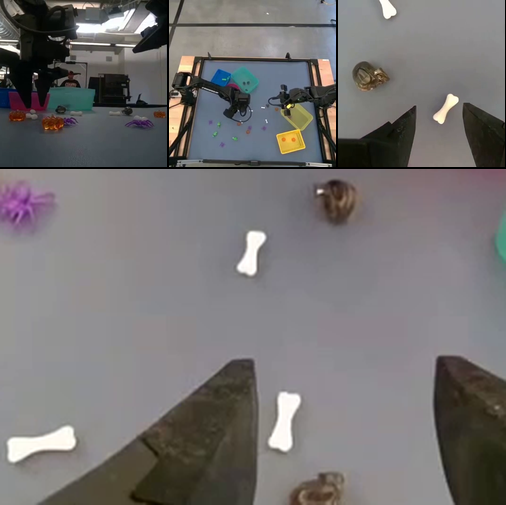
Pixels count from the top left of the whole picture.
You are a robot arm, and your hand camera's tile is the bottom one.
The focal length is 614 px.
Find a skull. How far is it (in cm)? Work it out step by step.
Position in the image: (318, 502)
Opposite edges: (289, 498), (342, 502)
Apparent size = √((342 - 289)² + (502 - 498)²) = 53 px
Real size ≈ 2.0 cm
Depth = focal length · real size / apparent size = 614 · 2.0 / 53 = 23.2 cm
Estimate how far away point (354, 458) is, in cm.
25.1
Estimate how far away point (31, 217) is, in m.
0.30
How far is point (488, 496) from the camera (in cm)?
8.3
